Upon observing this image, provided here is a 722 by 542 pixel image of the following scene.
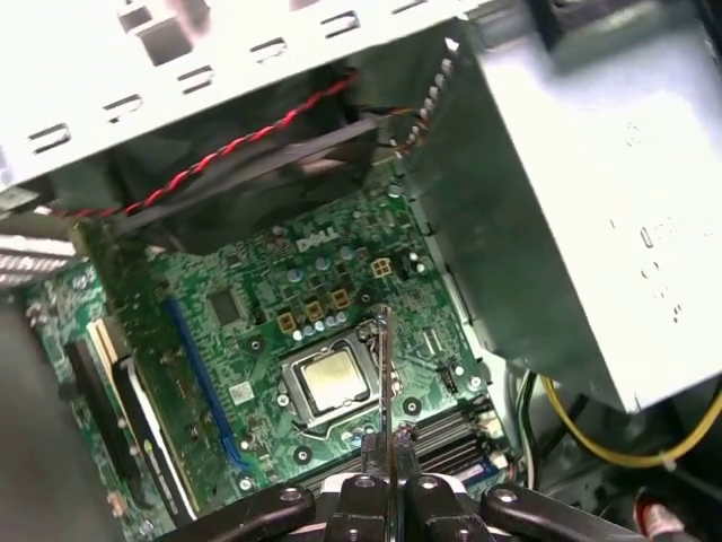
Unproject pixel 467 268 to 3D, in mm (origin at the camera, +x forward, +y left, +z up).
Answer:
(256, -62, 5)

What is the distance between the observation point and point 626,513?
266 millimetres

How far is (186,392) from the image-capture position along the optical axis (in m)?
0.243

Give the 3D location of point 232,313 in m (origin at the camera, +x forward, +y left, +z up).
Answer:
(0.279, 0.079, -0.023)

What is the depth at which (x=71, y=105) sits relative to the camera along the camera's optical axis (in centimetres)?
12.4

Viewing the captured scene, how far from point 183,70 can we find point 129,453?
0.235m

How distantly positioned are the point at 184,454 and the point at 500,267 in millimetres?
174

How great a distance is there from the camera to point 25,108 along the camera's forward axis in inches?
4.87

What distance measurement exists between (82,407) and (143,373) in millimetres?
102

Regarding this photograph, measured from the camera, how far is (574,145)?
147mm

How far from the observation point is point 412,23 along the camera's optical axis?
0.432 feet

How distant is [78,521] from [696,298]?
315mm

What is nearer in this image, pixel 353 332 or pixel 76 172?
pixel 76 172

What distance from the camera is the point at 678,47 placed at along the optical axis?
0.149m

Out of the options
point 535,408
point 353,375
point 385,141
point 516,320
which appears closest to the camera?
point 516,320

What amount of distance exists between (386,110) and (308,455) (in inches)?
8.20

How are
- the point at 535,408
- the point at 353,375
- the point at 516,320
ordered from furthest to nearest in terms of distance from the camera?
the point at 535,408 > the point at 353,375 > the point at 516,320

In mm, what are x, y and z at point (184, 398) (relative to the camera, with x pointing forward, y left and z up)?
(238, 93, -64)

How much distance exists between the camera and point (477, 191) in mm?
193

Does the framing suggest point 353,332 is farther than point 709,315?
Yes

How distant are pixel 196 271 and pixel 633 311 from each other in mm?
235

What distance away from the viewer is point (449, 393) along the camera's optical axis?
0.938ft

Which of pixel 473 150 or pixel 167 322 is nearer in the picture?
pixel 473 150
